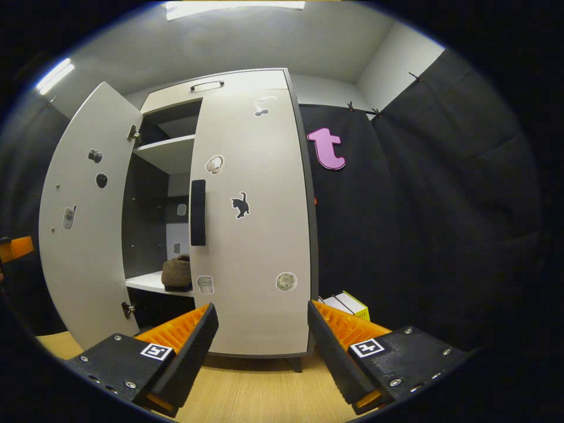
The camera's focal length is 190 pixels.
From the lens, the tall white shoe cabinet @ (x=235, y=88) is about 17.8in away.
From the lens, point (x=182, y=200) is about 26.2in away.
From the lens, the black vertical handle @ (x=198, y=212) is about 13.3in away.
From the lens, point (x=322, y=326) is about 3.9in away.
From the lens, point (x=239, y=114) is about 16.6in away.
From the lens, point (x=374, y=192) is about 35.2in away.
